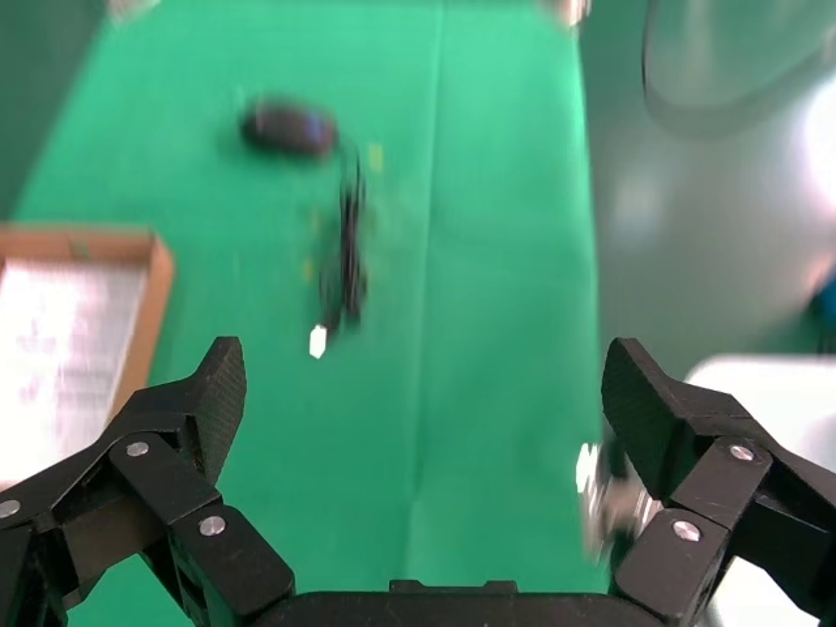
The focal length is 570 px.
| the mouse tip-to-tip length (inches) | 3.5 |
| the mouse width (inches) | 1.9 |
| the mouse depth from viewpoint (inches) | 20.2 |
